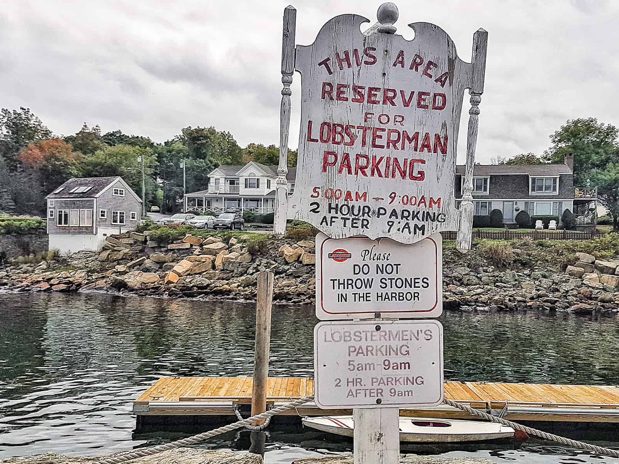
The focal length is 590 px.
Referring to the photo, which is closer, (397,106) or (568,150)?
(397,106)

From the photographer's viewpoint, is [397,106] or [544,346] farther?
[544,346]

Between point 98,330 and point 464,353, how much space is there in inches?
547

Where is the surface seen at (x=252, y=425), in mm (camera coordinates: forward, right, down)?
(9967, -958, 3257)

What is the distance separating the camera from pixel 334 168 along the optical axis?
12.5ft

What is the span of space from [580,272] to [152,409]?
110ft

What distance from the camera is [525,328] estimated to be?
25.4m

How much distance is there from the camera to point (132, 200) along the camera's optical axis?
54200mm

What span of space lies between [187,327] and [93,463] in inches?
739

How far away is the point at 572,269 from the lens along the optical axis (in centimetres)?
3717

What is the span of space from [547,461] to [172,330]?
16963 mm

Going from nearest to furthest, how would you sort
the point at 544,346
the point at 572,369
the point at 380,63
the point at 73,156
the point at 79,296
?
the point at 380,63 < the point at 572,369 < the point at 544,346 < the point at 79,296 < the point at 73,156

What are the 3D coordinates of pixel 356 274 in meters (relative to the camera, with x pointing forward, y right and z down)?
(3.84, 0.30, 0.28)

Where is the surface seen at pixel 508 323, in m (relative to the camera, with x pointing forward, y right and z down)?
(27.11, 9.11, 4.17)

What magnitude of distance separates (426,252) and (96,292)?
38.4 m

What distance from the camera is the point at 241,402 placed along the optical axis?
411 inches

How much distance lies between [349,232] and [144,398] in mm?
7851

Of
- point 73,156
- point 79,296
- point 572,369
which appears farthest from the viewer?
point 73,156

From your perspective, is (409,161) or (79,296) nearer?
(409,161)

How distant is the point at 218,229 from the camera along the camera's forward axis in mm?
51052

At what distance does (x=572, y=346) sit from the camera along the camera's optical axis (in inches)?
816

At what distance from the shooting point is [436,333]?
3.94 m

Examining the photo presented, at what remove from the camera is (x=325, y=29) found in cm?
382
